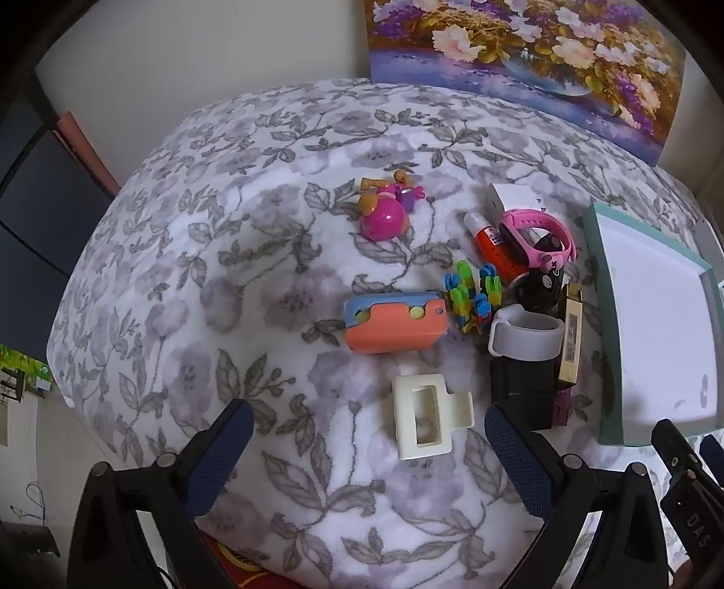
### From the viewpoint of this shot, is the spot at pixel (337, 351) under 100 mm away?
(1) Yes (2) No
(2) No

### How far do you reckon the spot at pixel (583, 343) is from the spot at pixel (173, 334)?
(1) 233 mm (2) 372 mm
(2) 372 mm

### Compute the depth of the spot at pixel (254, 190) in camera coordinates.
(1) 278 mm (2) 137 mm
(1) 278 mm

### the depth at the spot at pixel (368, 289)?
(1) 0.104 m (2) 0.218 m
(2) 0.218 m

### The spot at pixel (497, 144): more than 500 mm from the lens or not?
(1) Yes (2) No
(2) No

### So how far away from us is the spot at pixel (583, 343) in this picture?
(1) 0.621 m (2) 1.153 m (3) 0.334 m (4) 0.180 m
(4) 0.180 m

